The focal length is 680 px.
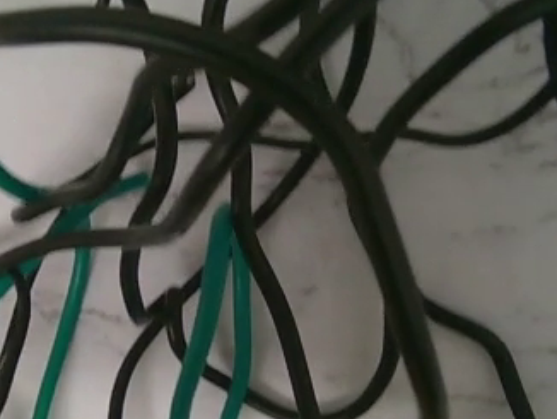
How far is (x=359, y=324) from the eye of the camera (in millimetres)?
114

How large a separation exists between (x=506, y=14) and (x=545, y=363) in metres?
0.052

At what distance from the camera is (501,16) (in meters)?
0.105

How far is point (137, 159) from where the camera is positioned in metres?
0.122

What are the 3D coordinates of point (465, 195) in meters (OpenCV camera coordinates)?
(0.028, -0.002, 0.109)

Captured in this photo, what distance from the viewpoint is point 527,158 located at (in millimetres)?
107

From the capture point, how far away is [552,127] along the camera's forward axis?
0.348ft

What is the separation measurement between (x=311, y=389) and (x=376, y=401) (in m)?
0.011

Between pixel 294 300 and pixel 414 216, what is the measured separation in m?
0.024

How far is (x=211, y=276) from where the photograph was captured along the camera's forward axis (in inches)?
4.44

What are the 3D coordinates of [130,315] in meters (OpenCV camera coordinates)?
(-0.027, 0.020, 0.121)

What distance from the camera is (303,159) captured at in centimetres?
11.3

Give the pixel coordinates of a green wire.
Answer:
[241, 341]

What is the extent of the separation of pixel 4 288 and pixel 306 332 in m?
0.057

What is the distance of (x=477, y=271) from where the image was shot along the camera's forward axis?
0.109 m
